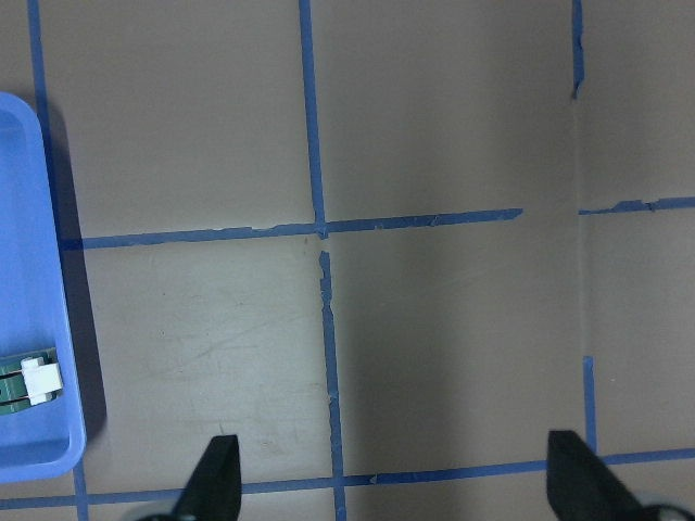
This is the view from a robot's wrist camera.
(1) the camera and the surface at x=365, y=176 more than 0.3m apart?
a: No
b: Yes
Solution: b
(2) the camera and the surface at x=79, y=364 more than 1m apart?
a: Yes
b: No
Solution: b
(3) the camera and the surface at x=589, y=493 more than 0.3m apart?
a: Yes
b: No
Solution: b
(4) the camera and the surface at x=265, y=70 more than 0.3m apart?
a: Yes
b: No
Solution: a
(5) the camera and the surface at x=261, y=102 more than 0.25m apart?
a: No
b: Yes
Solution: b
